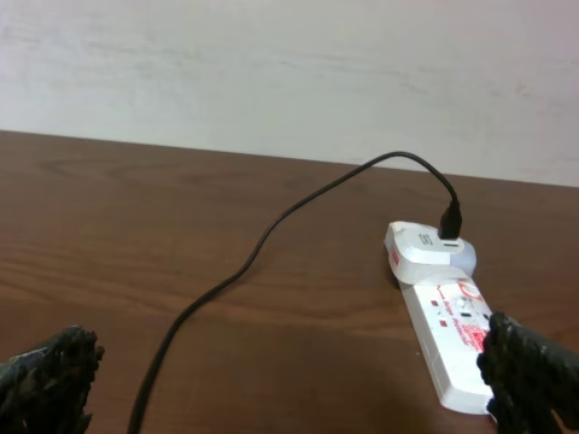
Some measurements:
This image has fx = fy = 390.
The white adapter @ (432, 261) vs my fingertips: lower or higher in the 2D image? The white adapter @ (432, 261) is higher in the 2D image.
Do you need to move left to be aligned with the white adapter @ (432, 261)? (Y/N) N
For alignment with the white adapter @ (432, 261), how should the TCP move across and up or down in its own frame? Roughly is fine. It's 0.13 m to the right and 0.10 m down in the gripper's frame.
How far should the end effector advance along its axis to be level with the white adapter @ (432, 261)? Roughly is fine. It's 0.21 m.
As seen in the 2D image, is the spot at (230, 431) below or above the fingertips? In the 2D image, the spot at (230, 431) is below the fingertips.
